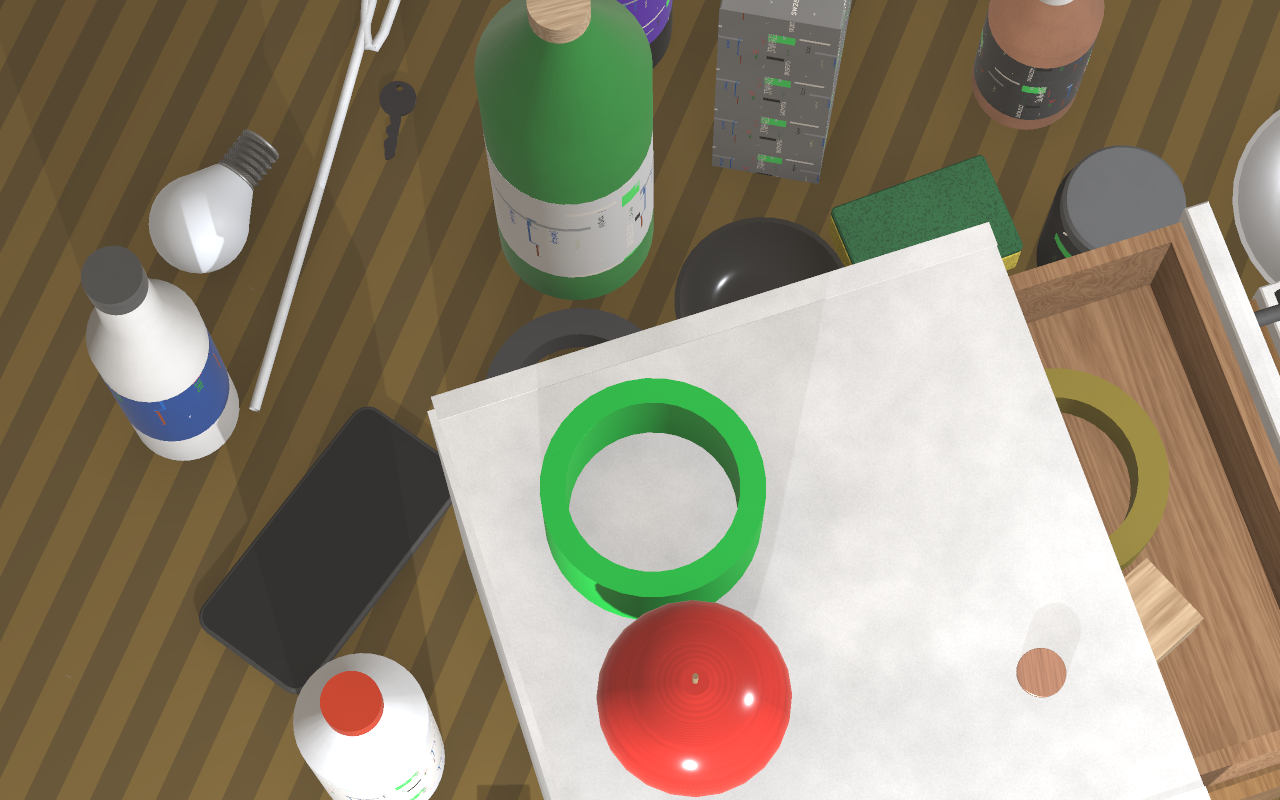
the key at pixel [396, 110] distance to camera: 1.7 m.
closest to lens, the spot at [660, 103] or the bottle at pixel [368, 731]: The bottle at pixel [368, 731].
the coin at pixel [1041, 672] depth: 1.3 m.
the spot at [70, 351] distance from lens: 1.6 m.
